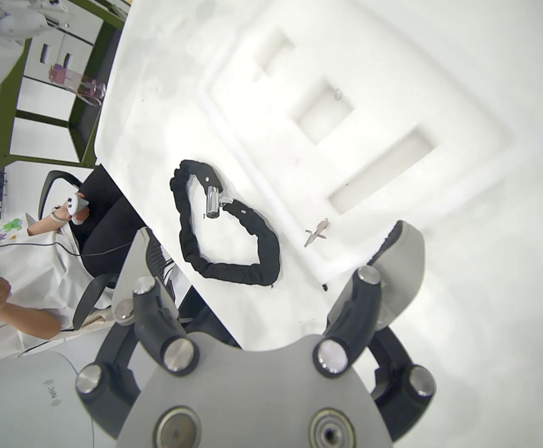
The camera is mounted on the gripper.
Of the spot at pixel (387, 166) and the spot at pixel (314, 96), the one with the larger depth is the spot at pixel (314, 96).
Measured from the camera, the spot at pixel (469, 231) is 0.168 m away.
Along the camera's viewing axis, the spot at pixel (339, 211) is 0.201 m out.
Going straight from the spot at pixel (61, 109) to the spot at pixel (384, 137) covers 2.819 m.
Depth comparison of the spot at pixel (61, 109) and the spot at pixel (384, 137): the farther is the spot at pixel (61, 109).
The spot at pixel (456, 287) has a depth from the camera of 0.176 m.
